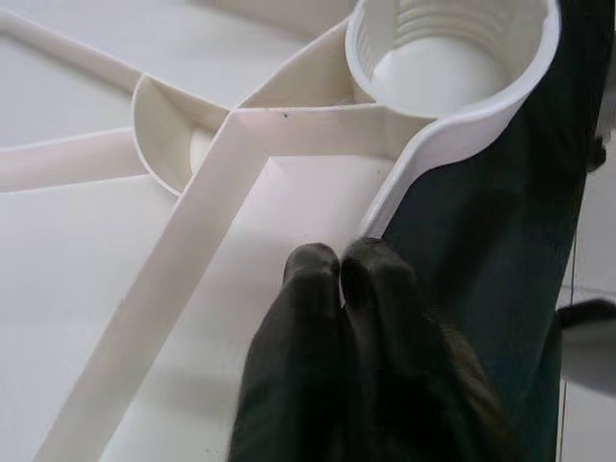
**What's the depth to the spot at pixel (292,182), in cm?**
roughly 15.1 cm

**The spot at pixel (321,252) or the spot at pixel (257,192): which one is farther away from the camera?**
the spot at pixel (257,192)

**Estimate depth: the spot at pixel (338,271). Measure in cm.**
roughly 8.6 cm

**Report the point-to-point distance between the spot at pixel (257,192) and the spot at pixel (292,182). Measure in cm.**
roughly 1.5 cm

